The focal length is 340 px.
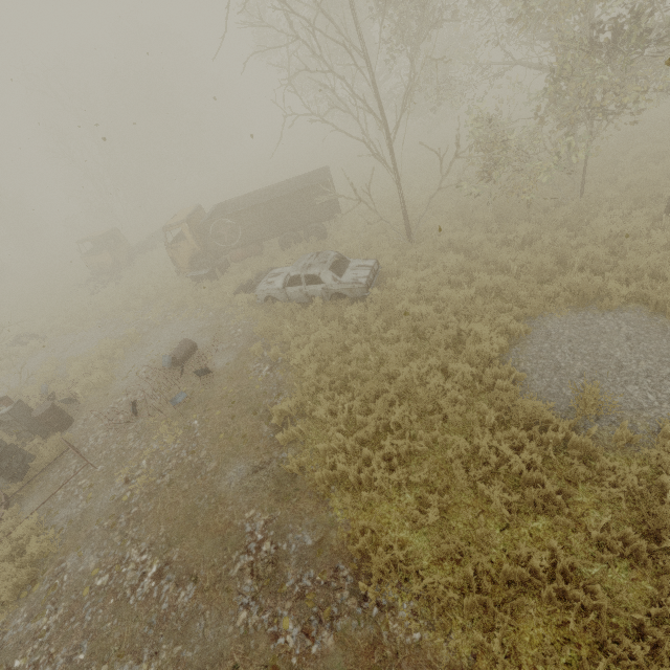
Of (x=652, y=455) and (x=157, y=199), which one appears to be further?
(x=157, y=199)

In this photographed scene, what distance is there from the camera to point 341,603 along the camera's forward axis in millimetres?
4828

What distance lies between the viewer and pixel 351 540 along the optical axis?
5434 mm

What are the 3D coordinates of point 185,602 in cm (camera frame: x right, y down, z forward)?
(-242, 435, 545)

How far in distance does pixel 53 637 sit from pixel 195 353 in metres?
6.73

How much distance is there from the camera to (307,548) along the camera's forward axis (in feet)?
18.2

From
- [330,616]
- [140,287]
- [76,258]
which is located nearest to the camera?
[330,616]

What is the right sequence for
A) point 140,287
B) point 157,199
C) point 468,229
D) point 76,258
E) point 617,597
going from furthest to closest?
1. point 157,199
2. point 76,258
3. point 140,287
4. point 468,229
5. point 617,597

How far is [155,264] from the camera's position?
20000 millimetres

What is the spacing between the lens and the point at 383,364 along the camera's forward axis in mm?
7598

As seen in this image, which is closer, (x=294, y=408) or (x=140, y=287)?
(x=294, y=408)

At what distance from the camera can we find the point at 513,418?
19.3 feet

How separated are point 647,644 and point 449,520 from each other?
7.56ft

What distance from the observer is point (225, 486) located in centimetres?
693

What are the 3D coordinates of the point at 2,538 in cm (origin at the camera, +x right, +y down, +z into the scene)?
(-708, 434, 714)

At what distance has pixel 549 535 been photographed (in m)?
4.73

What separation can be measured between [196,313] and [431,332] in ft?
32.3

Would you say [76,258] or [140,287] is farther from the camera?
[76,258]

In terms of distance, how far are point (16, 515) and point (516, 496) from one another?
35.8 feet

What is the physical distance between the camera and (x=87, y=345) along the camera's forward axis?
14.4 meters
